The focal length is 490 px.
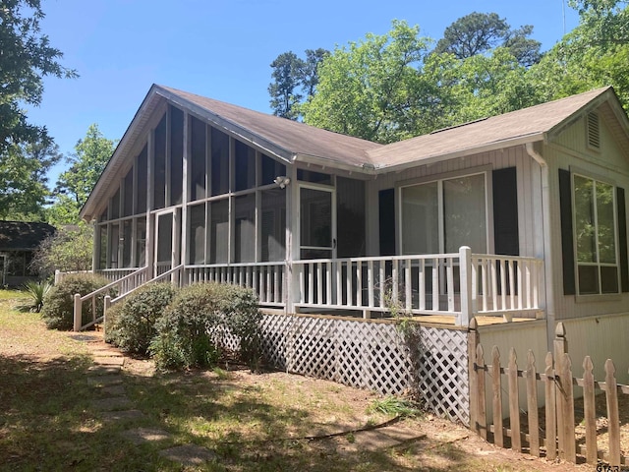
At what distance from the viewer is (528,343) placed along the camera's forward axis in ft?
23.7

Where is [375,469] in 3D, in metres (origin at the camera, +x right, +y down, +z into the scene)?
(0.55, 2.11, 4.46)

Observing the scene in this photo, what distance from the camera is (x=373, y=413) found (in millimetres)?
6211

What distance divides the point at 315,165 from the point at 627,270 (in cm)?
662

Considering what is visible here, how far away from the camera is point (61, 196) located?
4056 centimetres

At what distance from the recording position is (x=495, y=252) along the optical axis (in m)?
8.28

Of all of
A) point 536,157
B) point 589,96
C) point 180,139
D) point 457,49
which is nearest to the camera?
point 536,157

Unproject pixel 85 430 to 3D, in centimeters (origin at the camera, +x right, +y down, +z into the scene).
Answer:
(-235, 200, 508)

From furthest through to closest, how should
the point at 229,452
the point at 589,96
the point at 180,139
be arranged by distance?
the point at 180,139, the point at 589,96, the point at 229,452

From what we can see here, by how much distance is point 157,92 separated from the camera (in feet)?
42.4

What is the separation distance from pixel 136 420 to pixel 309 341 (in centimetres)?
341

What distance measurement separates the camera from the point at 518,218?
8062 mm

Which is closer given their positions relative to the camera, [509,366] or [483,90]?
[509,366]

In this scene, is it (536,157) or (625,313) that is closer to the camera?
(536,157)

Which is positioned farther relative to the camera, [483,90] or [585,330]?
[483,90]

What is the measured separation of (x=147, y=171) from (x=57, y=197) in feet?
129

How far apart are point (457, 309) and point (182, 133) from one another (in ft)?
27.2

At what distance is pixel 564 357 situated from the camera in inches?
199

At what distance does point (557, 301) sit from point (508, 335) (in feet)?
4.92

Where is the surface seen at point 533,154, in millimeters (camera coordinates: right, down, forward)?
(3307, -1226, 7465)

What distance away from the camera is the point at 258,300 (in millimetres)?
9273

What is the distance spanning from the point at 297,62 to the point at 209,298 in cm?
4687

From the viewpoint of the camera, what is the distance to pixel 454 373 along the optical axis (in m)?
6.20
